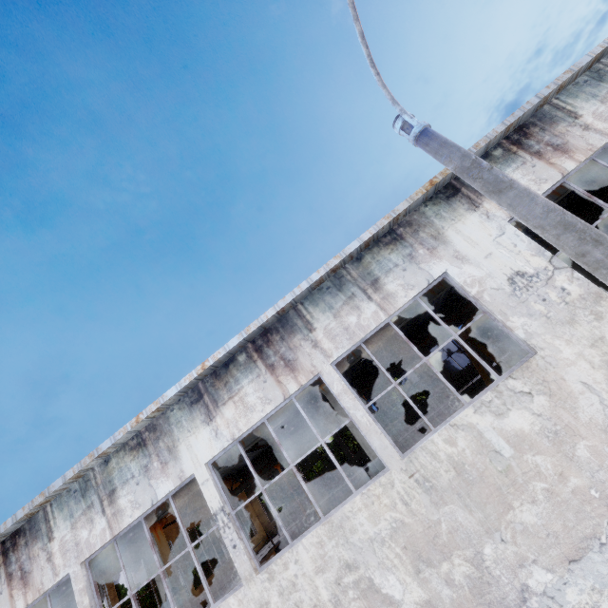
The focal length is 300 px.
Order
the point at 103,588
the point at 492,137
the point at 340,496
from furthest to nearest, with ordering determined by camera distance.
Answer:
the point at 340,496 → the point at 103,588 → the point at 492,137

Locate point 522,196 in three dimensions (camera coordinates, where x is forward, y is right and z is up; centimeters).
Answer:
(317, 228, 112)

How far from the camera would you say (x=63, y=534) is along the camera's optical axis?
8.15m

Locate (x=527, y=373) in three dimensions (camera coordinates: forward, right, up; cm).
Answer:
(652, 480, -150)

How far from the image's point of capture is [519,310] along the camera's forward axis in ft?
22.8

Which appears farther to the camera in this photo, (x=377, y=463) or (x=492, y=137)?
(x=377, y=463)

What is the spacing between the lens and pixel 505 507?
591cm

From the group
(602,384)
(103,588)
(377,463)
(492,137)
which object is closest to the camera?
(602,384)

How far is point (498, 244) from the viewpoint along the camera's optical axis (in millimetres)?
7535

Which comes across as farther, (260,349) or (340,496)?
(340,496)

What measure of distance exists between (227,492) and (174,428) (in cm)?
1816

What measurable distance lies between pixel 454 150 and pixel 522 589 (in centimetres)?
754

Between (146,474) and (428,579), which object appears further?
(146,474)

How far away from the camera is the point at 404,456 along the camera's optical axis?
677cm

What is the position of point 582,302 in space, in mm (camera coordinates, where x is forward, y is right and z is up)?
(6664, 6112, 31)

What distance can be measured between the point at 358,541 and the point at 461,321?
21.6 meters

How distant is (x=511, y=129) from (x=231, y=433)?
11078mm

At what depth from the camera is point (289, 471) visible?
30.7 metres

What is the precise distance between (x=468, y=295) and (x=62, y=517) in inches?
484

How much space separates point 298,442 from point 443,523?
55.9ft

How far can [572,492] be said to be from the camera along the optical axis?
18.8 ft

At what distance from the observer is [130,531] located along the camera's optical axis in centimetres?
1060

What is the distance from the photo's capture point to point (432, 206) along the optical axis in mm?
8320
